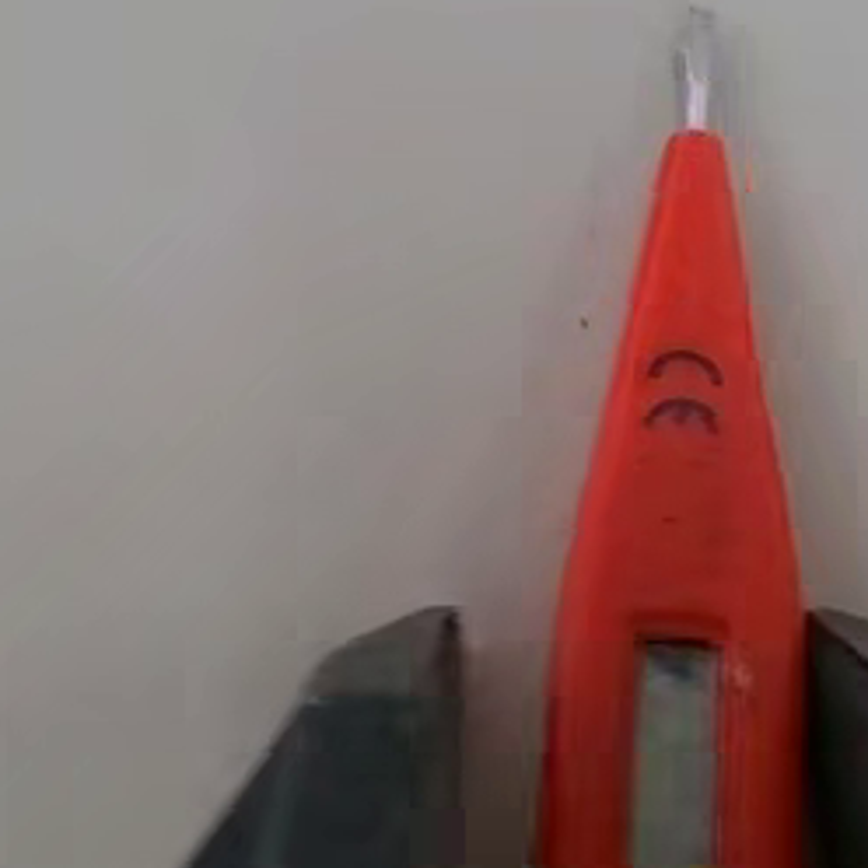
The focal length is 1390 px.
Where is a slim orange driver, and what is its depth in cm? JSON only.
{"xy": [670, 792], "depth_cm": 8.7}
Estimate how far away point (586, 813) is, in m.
0.087
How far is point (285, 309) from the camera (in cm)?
10.6
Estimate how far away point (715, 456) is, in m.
0.101
